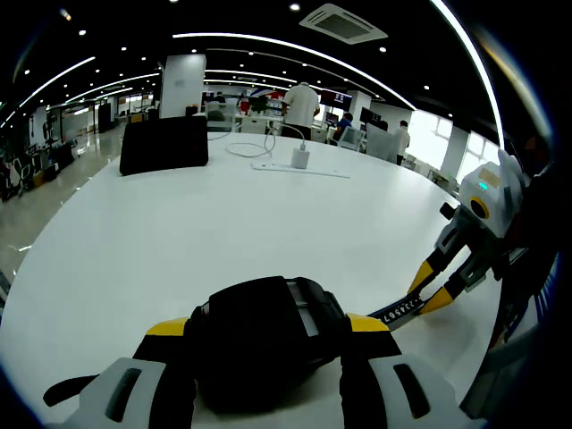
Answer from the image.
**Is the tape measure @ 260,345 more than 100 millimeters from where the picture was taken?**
no

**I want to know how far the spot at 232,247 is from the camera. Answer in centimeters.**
21.6 centimeters

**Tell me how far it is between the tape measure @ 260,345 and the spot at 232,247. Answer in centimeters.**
16.7 centimeters

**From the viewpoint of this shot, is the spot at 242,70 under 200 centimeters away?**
no

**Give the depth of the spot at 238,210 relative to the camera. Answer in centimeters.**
28.2 centimeters

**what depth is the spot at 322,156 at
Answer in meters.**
0.713 meters

